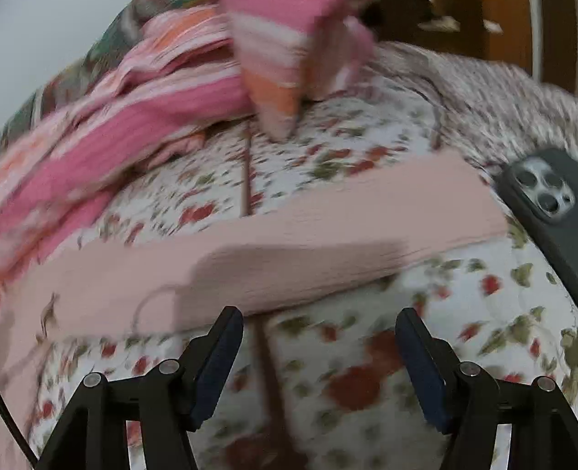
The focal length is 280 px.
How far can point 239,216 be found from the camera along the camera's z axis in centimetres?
21.1

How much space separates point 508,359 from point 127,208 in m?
0.396

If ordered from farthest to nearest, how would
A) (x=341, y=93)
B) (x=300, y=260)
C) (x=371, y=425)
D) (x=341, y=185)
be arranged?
(x=341, y=93), (x=341, y=185), (x=300, y=260), (x=371, y=425)

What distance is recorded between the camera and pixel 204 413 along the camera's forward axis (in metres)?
0.067

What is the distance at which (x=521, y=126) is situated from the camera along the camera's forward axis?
0.425 feet

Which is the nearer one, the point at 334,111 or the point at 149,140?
the point at 334,111

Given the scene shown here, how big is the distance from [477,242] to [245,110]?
0.361 metres

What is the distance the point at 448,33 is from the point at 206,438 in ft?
1.403

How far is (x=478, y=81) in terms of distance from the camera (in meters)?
0.185

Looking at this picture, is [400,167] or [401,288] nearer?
[401,288]

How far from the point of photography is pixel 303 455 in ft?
0.259

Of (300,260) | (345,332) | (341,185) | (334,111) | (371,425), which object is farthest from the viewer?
(334,111)

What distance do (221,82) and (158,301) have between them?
313mm

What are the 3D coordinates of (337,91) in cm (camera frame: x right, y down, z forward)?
(6.0, -19.2, 33.7)

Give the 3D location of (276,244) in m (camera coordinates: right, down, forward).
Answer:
(-0.007, 0.005, 0.165)

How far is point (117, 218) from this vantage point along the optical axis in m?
0.317

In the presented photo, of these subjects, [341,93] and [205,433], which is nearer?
[205,433]

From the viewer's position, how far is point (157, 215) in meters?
0.266

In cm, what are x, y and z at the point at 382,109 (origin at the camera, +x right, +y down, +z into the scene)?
(8.7, -12.1, 24.0)

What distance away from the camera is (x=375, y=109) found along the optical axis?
0.249 meters

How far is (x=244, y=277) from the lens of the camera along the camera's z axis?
0.501 feet

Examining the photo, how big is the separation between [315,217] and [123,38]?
0.498 m

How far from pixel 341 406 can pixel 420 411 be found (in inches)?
1.17
